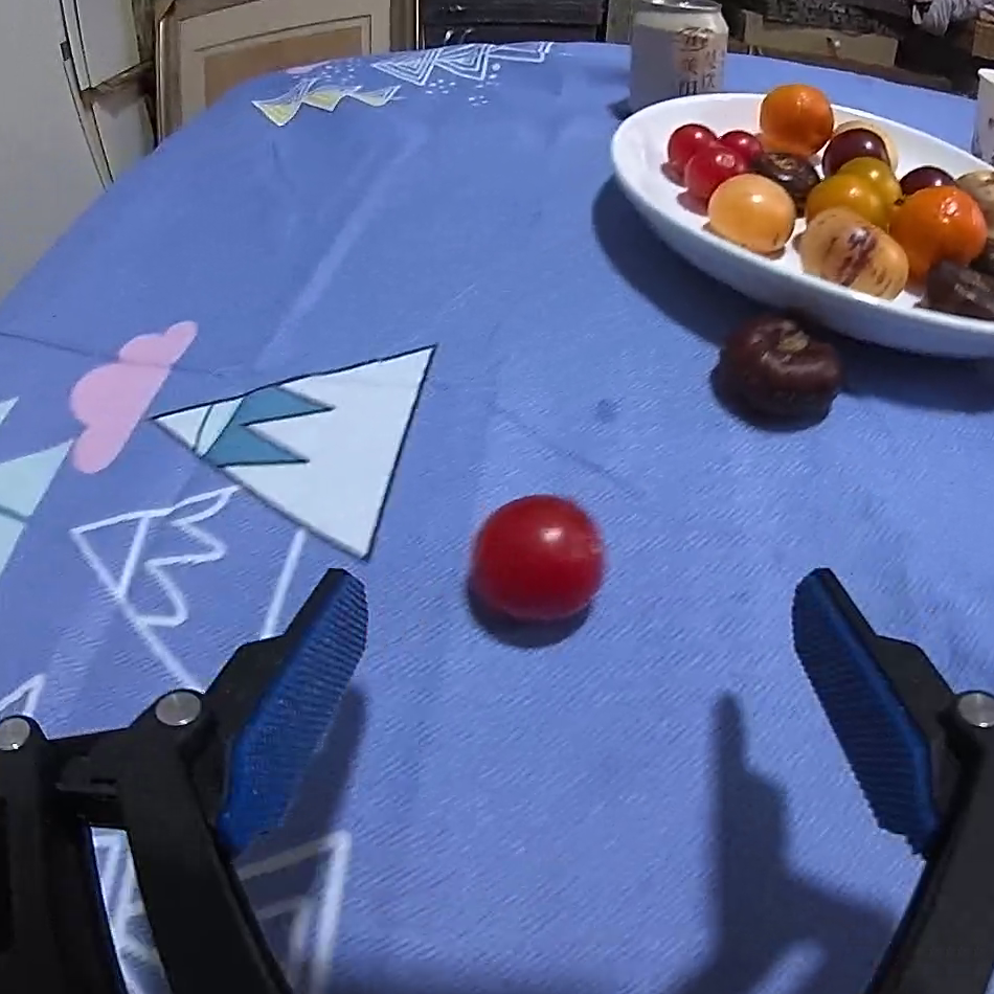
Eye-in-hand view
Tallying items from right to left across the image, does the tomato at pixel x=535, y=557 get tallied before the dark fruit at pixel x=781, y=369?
No
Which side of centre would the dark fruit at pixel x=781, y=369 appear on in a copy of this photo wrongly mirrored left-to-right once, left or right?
Left
